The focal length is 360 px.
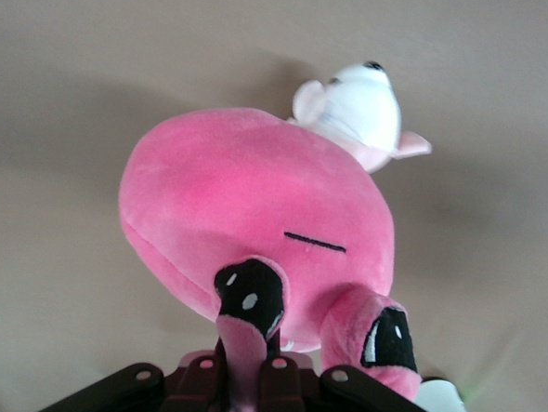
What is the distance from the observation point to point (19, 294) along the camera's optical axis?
0.526 m

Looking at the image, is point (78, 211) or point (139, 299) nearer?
point (78, 211)

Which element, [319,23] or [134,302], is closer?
[319,23]

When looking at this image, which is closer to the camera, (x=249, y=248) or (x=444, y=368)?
(x=249, y=248)

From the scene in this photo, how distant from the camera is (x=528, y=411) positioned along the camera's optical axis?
909 millimetres

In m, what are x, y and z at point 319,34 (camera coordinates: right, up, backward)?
(0.056, 0.212, -0.450)

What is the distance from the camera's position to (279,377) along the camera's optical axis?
0.110 m

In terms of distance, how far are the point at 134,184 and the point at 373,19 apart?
1.306 ft

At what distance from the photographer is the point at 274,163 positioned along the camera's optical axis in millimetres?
188

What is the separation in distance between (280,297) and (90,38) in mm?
405

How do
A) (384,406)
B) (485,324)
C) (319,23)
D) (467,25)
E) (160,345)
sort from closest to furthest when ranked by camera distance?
(384,406), (319,23), (467,25), (160,345), (485,324)

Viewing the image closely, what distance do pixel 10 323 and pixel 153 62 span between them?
45.1cm

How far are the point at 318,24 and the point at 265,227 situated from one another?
0.360 m

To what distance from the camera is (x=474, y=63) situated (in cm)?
50.1

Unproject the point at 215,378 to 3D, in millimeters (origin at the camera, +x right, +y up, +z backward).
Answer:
(-18, -53, -109)

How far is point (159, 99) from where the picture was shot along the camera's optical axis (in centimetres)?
44.8

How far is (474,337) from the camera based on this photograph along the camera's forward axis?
74.7cm

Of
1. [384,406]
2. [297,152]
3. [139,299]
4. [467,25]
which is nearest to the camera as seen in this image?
[384,406]

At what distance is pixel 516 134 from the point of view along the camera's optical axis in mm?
561

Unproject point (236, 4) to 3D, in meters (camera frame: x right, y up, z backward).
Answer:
(-0.044, 0.234, -0.420)

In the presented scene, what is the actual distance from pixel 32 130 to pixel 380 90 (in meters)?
0.407

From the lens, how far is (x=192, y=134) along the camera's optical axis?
0.632 feet

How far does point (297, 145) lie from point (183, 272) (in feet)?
0.294
